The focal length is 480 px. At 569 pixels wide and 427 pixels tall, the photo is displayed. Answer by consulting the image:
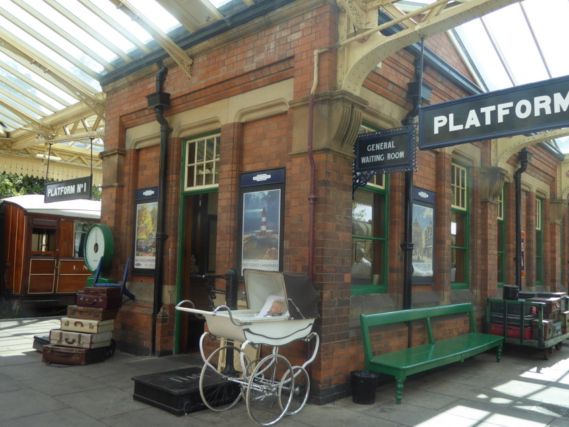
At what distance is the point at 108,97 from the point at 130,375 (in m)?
5.66

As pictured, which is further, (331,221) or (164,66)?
(164,66)

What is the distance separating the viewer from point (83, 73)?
10432 millimetres

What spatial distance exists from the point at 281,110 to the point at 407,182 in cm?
219

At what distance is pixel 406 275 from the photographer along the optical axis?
7.04 metres

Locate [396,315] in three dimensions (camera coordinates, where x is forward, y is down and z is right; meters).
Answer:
(6.49, 1.38, 1.52)

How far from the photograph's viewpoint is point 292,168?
6.11 m

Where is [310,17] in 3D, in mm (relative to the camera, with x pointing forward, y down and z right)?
(6197, -2470, 333)

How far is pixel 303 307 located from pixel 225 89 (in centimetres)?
380

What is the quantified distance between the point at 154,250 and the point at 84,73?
14.9ft

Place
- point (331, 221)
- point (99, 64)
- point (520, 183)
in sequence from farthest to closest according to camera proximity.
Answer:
point (520, 183) > point (99, 64) > point (331, 221)

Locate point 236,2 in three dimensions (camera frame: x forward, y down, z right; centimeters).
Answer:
(702, -299, -68)

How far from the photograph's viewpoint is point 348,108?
591 cm

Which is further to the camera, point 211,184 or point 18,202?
point 18,202

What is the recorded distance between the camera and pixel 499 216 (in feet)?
36.6

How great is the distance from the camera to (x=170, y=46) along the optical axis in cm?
768

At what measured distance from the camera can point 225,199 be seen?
7.05 m

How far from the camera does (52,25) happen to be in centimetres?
859

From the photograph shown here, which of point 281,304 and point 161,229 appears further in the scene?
point 161,229

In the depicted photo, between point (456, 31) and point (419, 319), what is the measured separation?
17.9 feet

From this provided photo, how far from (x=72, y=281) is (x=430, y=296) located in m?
9.67

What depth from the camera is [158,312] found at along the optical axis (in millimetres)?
7964

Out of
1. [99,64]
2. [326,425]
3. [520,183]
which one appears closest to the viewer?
[326,425]
